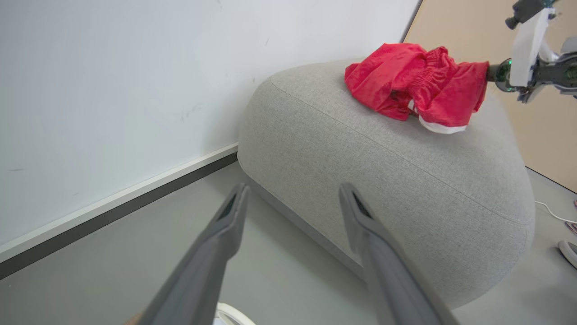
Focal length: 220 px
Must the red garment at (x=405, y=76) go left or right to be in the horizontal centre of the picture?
left
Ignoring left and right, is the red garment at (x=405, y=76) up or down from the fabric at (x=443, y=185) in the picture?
up
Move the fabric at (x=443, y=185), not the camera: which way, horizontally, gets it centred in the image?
left
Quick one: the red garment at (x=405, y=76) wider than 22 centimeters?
no
